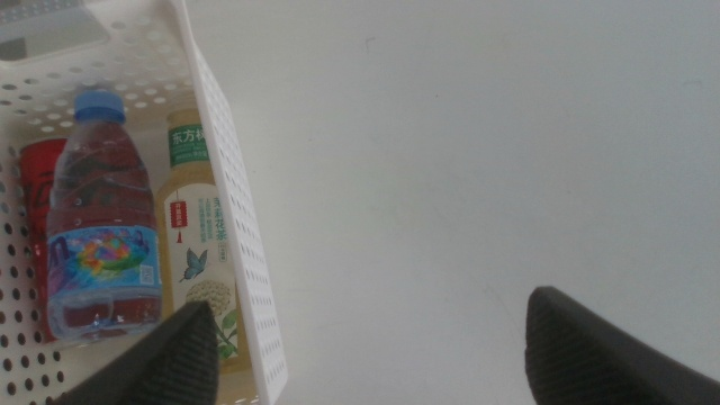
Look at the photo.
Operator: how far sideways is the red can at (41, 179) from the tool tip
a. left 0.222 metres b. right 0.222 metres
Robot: a
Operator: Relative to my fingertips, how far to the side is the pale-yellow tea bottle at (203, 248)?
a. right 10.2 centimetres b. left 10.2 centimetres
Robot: b
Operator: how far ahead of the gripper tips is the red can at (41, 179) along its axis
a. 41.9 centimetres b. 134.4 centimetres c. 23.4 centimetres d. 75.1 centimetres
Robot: c
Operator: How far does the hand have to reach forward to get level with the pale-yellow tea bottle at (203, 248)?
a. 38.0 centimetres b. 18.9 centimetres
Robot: b
